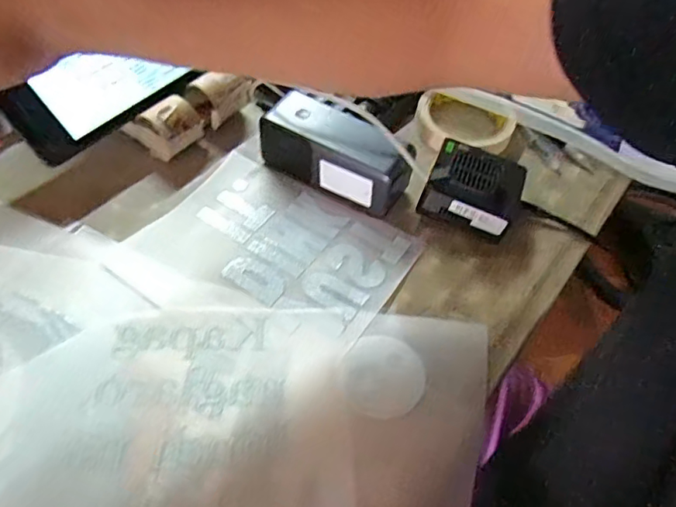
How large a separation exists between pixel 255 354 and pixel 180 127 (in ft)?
0.71

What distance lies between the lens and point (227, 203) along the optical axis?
1.490 feet

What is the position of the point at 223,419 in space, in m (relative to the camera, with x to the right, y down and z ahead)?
(-0.074, 0.107, 0.340)

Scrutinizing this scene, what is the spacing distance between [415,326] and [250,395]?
0.419 feet

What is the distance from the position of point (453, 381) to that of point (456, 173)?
0.16m

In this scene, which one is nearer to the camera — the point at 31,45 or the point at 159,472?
the point at 31,45

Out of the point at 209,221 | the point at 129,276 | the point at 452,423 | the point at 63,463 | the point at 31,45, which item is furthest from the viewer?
the point at 209,221

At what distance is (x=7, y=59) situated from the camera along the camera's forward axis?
238 millimetres

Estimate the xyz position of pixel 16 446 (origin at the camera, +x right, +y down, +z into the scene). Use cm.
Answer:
(-19.3, 11.6, 31.6)

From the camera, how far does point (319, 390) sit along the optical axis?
1.163 ft

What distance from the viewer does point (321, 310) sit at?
1.298 ft

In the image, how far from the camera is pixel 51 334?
0.36 meters

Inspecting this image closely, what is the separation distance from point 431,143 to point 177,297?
278mm

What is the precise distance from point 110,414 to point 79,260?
0.12 metres

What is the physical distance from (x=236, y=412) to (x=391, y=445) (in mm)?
102

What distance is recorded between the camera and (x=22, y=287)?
0.38 meters

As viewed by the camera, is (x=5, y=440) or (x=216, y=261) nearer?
(x=5, y=440)

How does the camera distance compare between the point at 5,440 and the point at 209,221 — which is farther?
the point at 209,221

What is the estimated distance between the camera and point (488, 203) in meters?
0.42

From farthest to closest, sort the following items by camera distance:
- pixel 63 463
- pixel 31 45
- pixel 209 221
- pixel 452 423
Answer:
pixel 209 221
pixel 452 423
pixel 63 463
pixel 31 45

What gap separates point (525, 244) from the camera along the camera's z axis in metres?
0.45

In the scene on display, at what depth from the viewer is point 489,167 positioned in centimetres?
43.4

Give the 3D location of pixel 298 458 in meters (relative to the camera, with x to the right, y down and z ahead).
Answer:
(-0.025, 0.128, 0.329)
